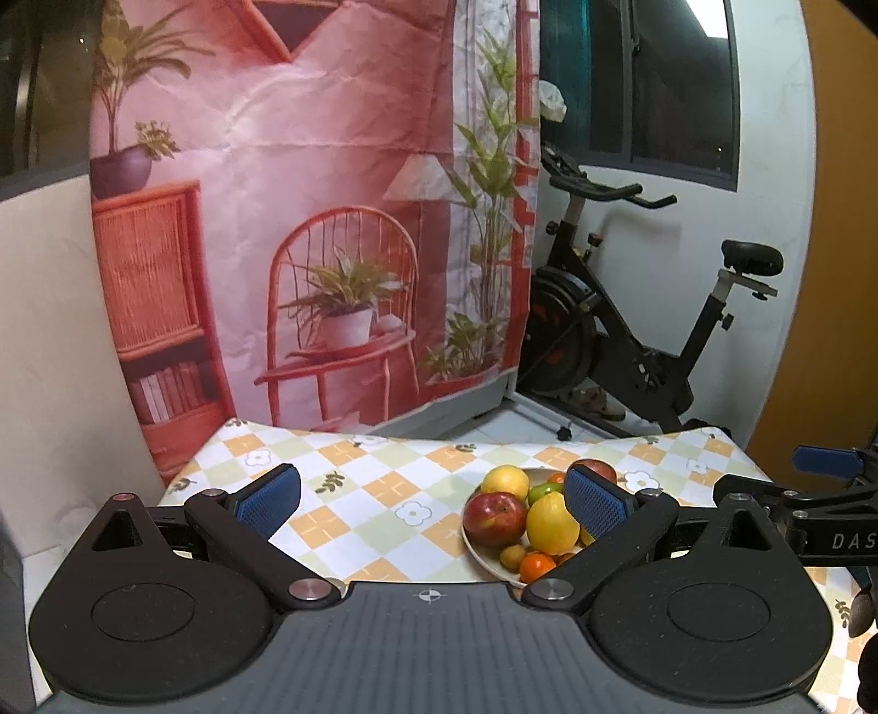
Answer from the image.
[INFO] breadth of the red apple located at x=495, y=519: 7 centimeters
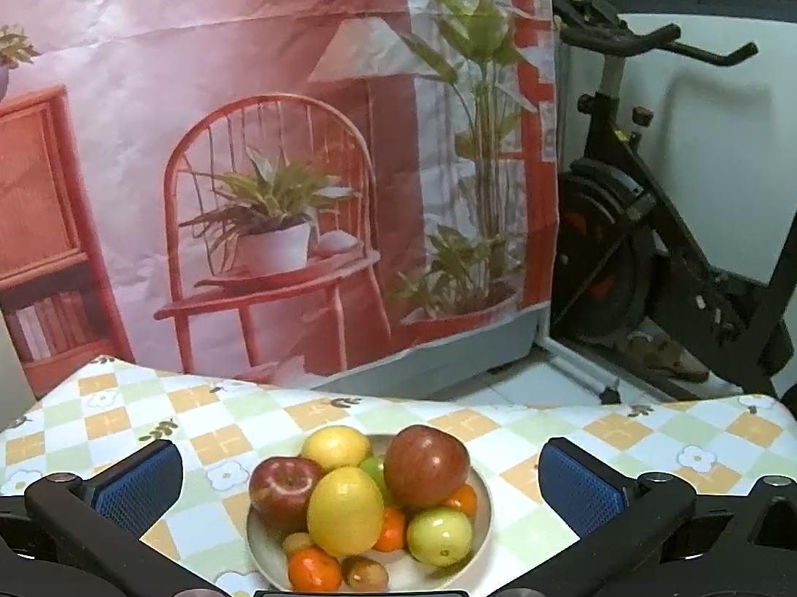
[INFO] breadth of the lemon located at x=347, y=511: 5 centimeters
